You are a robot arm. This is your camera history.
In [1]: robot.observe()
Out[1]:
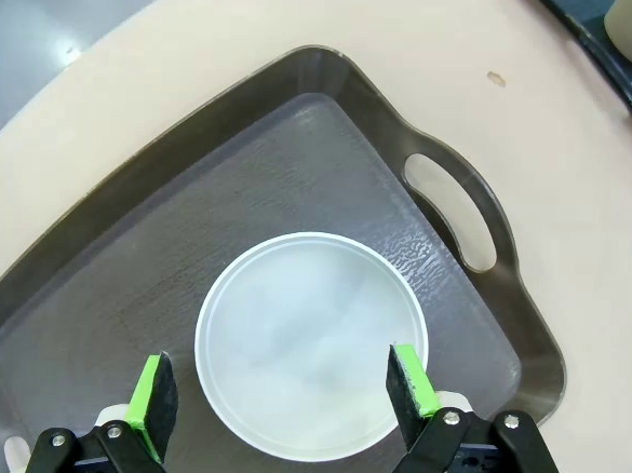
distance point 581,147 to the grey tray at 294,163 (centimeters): 22.2
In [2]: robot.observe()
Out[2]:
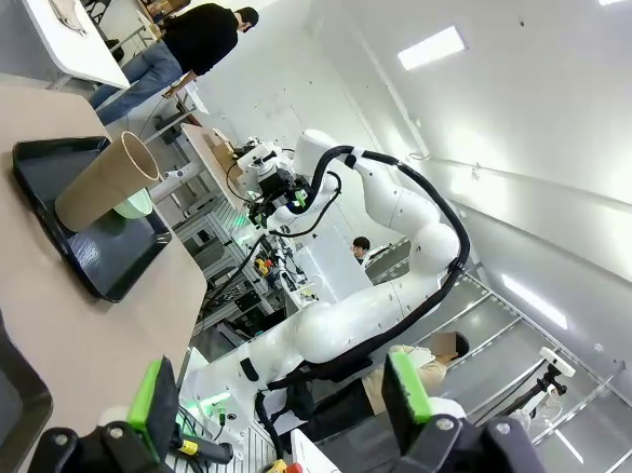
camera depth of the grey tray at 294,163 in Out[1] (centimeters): 25.4
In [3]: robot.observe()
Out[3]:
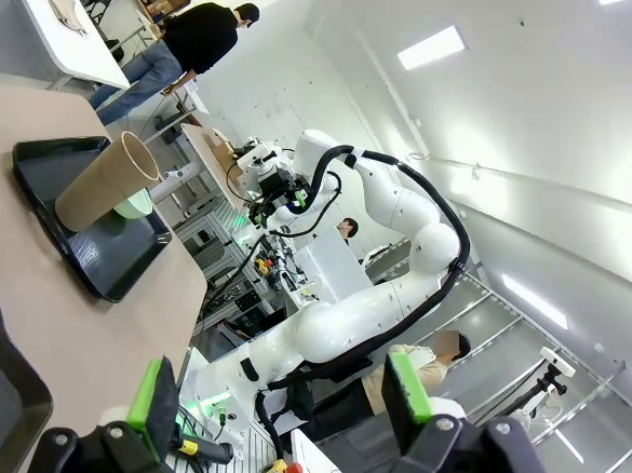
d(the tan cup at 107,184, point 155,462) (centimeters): 49.7
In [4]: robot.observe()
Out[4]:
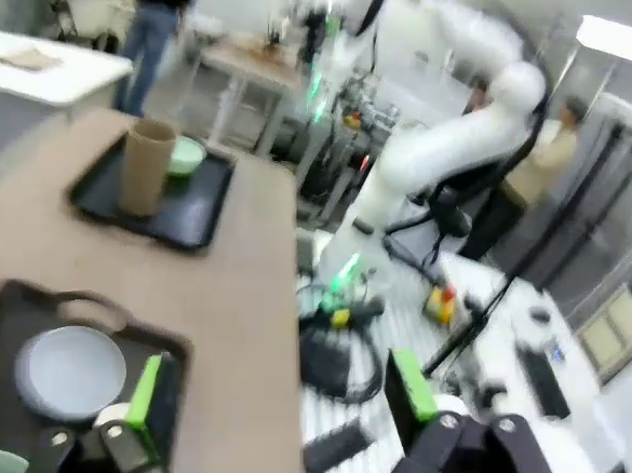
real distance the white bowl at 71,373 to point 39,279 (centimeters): 19.3
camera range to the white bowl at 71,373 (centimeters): 35.6
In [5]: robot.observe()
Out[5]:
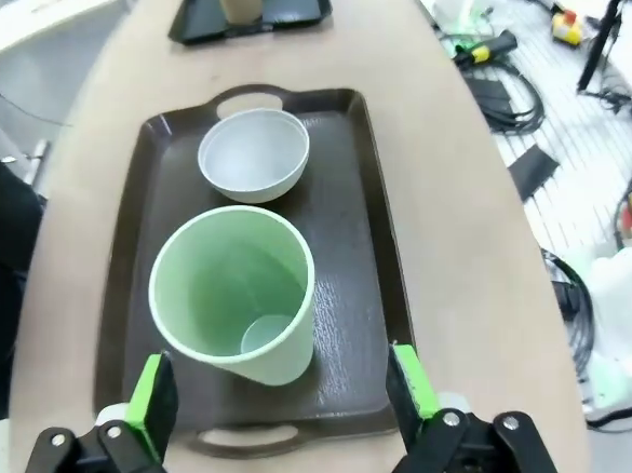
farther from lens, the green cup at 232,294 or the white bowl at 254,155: white bowl
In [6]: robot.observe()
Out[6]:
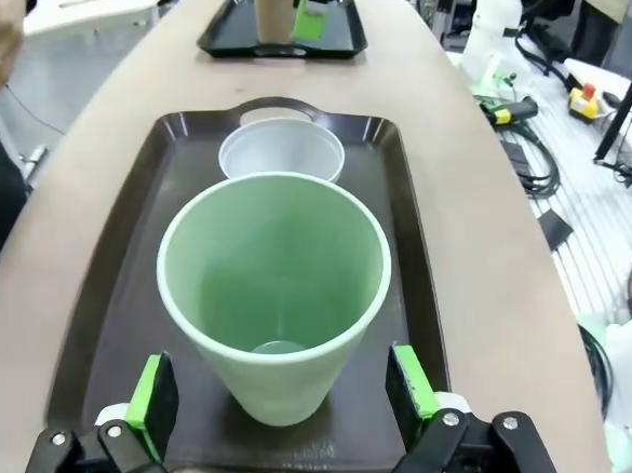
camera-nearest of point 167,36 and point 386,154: point 386,154
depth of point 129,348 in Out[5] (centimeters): 34.3
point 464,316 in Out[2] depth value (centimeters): 451.0
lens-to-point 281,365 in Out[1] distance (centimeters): 21.8
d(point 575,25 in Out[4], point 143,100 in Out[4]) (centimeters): 430.2
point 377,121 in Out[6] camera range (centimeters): 45.1
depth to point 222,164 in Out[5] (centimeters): 41.4
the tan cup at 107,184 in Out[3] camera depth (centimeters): 48.9
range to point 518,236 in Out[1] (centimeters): 24.3
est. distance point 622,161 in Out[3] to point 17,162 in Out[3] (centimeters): 248.8
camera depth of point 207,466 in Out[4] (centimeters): 38.3
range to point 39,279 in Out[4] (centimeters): 46.7
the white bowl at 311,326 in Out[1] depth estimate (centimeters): 22.5
